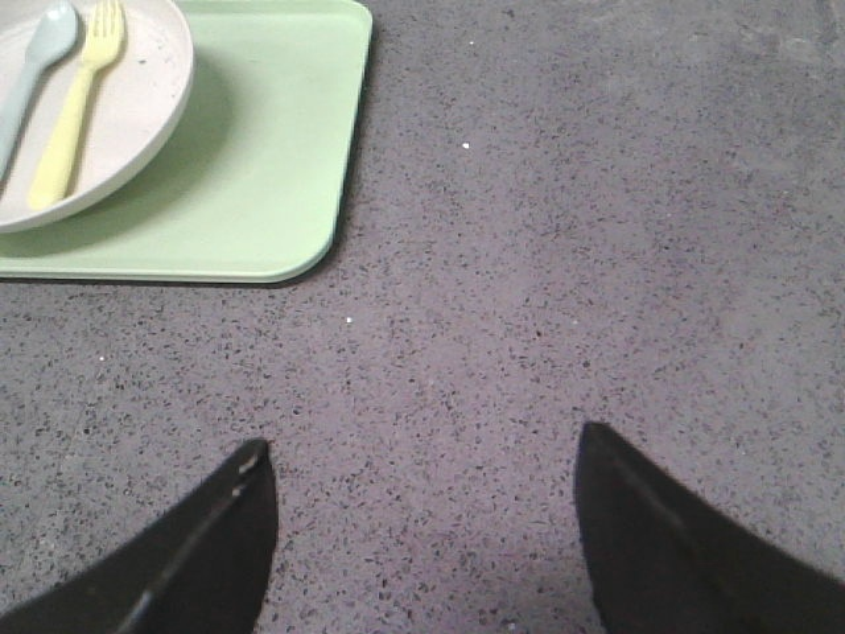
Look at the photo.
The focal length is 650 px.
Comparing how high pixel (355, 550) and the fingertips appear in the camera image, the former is lower.
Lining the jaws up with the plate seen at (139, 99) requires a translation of 19.3cm to the left and 4.3cm up.
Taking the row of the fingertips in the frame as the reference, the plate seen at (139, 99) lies above it.
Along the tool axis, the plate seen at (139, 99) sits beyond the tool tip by 35.9cm.
